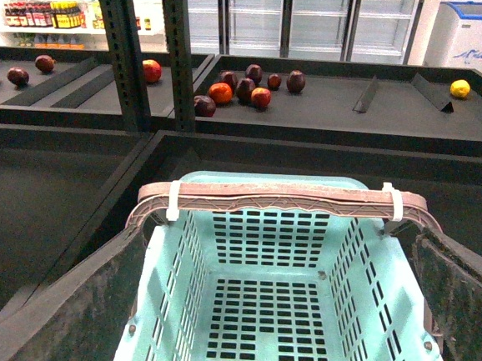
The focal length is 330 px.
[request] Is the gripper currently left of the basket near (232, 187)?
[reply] no
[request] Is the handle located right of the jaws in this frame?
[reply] yes
